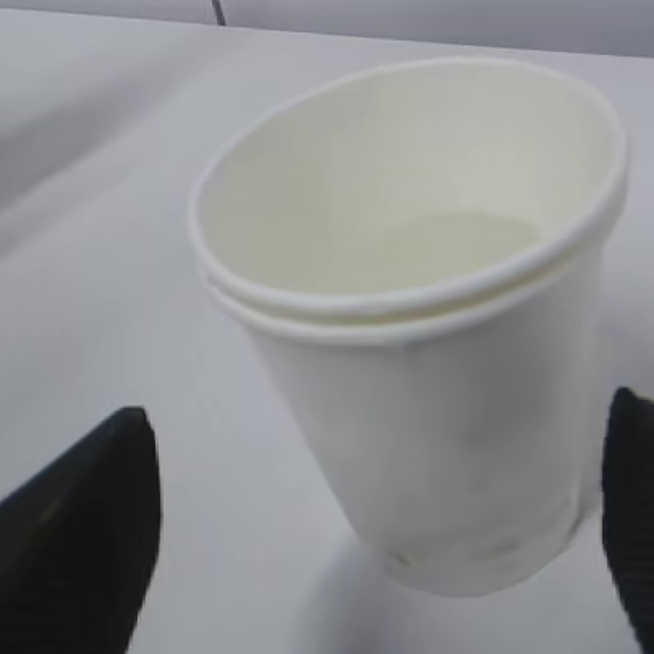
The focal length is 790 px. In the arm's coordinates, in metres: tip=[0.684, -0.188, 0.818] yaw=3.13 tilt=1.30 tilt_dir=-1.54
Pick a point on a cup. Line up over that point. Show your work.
Cup: at (416, 329)
Going straight down, the gripper lands at: (423, 637)
Offset right in the picture ≈ 0.008 m
Offset up in the picture ≈ 0.012 m
Picture right, in the arm's axes = (cos(yaw), sin(yaw)) = (cos(3.13), sin(3.13)) = (-1.000, 0.012)
Picture up, in the arm's axes = (-sin(yaw), cos(yaw)) = (-0.012, -1.000)
Move = offset right * picture right + offset up * picture up = 0.008 * (-1.000, 0.012) + 0.012 * (-0.012, -1.000) = (-0.008, -0.012) m
Goal = tip + move = (0.684, -0.188) + (-0.008, -0.012) = (0.676, -0.200) m
Distance to move = sqrt((-0.008)^2 + (-0.012)^2) = 0.014 m
Lined up to begin with (within 0.02 m)? 0.014 < 0.02, so yes
